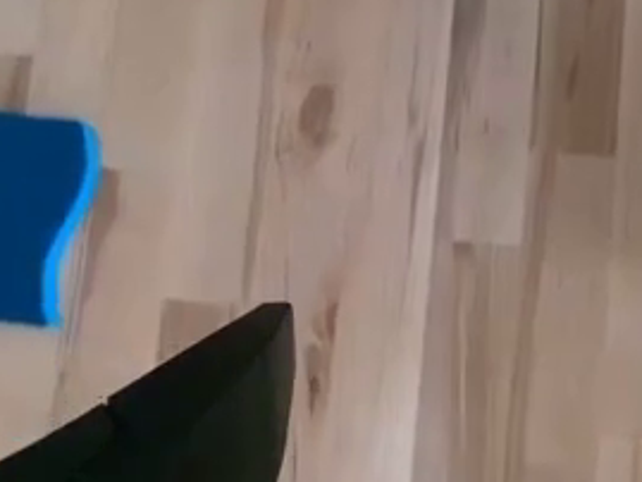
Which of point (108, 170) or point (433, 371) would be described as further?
point (108, 170)

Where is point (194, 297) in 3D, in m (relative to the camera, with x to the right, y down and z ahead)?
(-0.062, 0.028, 0.403)

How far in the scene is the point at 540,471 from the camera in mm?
367

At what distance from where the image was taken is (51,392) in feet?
1.351

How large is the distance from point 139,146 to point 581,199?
0.228 meters

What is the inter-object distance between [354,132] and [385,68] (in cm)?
3.7

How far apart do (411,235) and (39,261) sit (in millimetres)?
185

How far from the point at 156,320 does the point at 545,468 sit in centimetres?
20.5

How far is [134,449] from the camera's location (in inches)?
2.69

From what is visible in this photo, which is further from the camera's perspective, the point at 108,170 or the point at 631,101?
the point at 108,170

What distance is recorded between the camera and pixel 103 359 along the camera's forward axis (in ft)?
1.341

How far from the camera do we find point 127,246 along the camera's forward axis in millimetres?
412

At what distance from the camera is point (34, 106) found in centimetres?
42.7

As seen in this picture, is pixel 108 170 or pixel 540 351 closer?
pixel 540 351

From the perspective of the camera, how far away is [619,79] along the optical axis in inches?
14.73

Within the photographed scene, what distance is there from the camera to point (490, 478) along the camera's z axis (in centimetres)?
37.1

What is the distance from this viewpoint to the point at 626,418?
0.361m

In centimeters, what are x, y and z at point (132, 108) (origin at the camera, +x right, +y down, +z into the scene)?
(-9.7, -7.0, 41.8)

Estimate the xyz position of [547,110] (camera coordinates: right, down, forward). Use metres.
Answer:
(0.116, -0.066, 0.379)

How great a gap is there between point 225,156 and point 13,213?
4.26 inches

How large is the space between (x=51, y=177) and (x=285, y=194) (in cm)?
11.7
